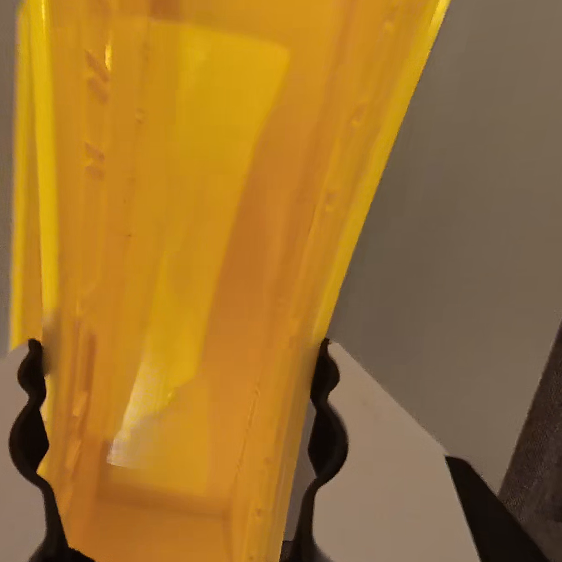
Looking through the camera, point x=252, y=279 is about 23.3cm away.
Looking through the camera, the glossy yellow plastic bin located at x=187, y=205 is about 22.4cm away.
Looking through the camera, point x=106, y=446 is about 22.5cm away.
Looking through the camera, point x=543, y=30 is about 46.2cm away.
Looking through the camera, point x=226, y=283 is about 23.3cm away.
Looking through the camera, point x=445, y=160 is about 45.7cm away.
